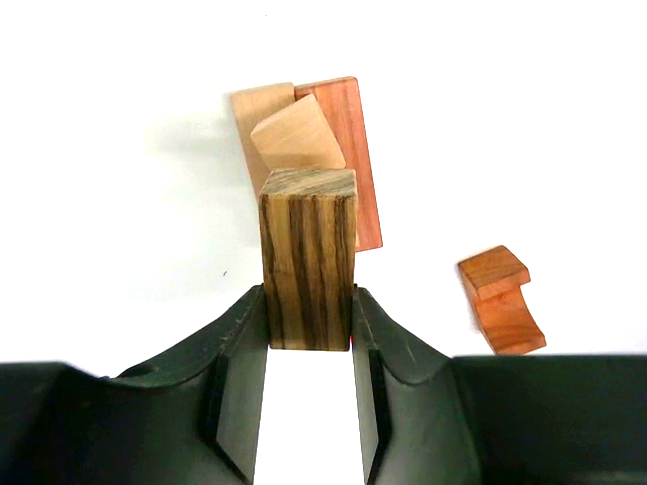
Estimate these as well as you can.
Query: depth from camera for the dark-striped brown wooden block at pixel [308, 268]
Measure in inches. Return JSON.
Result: {"answer_in": 5.0}
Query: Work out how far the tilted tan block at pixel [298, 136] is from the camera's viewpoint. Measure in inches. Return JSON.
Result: {"answer_in": 6.6}
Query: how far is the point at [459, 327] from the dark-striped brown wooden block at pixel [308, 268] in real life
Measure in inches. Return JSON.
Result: {"answer_in": 6.7}
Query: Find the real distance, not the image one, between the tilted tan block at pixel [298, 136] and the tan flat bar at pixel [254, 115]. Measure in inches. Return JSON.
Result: {"answer_in": 1.2}
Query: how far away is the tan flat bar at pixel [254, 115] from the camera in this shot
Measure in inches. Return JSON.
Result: {"answer_in": 7.3}
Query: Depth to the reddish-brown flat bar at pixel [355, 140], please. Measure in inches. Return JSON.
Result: {"answer_in": 7.6}
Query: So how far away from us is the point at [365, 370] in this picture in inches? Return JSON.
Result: {"answer_in": 3.6}
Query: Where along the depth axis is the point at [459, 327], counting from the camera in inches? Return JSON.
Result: {"answer_in": 10.3}
